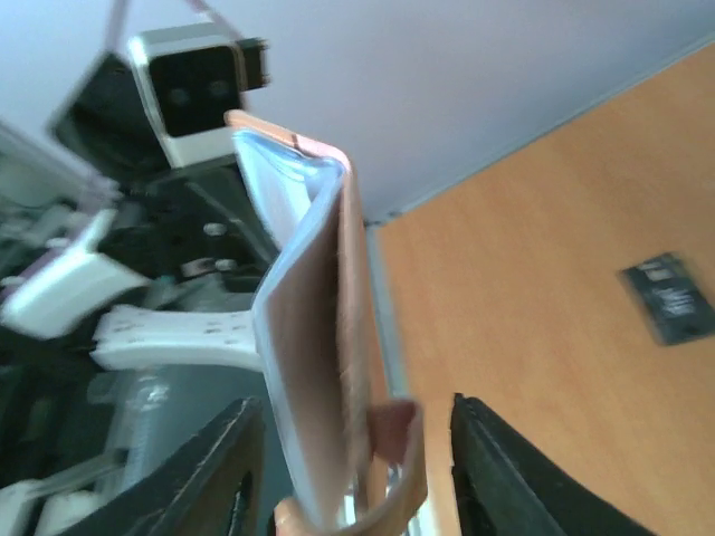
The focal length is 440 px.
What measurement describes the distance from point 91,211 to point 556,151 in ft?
2.36

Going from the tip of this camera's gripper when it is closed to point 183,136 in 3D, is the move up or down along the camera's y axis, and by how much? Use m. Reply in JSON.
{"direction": "up", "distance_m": 0.096}

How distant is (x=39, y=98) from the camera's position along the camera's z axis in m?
0.59

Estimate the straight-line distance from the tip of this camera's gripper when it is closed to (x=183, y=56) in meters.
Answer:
0.17

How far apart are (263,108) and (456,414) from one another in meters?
0.62

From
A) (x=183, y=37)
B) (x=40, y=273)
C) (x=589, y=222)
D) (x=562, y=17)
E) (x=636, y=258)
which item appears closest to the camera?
(x=183, y=37)

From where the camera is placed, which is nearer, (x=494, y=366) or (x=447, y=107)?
(x=494, y=366)

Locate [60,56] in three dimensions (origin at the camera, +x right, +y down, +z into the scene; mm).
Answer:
(-372, -264, 550)

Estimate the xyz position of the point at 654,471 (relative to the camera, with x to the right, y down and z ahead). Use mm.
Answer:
(249, 172, 361)

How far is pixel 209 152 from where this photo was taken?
22.5 centimetres

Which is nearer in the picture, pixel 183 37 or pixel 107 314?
pixel 183 37

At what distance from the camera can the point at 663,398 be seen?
0.38 m

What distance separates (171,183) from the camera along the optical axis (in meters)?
0.21

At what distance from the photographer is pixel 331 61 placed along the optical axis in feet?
1.94

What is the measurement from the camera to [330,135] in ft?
2.21

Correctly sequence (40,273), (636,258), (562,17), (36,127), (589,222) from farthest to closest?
(36,127) > (562,17) > (589,222) > (636,258) > (40,273)

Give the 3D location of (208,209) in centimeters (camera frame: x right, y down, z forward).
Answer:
(-7.0, -2.6, 20.9)

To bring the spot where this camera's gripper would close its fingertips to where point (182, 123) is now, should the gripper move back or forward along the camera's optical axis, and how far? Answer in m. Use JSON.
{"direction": "forward", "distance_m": 0.113}

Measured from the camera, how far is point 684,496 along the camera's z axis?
343 mm

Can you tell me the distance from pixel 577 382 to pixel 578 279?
0.386ft

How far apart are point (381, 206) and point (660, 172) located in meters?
0.42

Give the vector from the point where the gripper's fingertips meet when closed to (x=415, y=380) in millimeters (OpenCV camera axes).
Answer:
(73, 107, 441)

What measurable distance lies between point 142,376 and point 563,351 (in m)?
0.76

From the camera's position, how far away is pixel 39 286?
1.292 feet

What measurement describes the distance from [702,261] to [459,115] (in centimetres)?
37.6

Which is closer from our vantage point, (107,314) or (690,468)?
(690,468)

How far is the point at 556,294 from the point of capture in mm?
491
